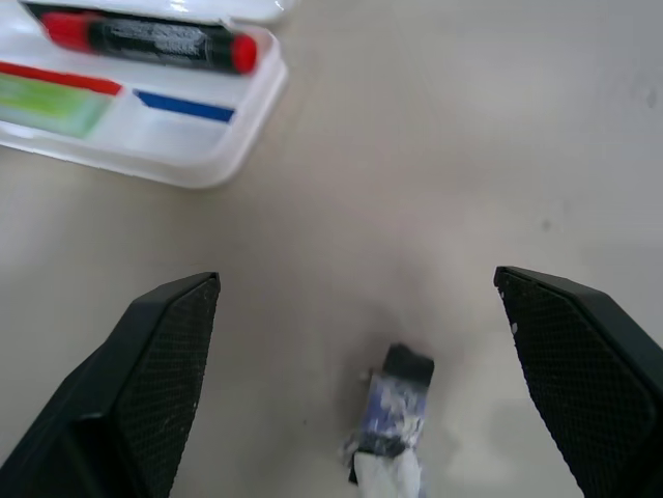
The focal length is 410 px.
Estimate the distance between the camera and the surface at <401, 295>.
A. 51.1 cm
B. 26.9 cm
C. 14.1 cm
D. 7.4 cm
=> C
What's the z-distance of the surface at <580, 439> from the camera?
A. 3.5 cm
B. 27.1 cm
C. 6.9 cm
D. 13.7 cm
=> C
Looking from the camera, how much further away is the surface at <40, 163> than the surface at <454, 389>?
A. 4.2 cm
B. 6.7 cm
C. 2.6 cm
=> B
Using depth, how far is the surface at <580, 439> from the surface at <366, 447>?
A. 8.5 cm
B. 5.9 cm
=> B
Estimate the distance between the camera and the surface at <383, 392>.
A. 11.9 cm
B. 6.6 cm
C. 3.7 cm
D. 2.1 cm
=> A
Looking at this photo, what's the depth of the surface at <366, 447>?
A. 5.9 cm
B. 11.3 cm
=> B
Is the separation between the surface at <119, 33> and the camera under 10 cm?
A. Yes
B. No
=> B
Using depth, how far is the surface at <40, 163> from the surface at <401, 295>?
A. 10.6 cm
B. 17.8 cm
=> B
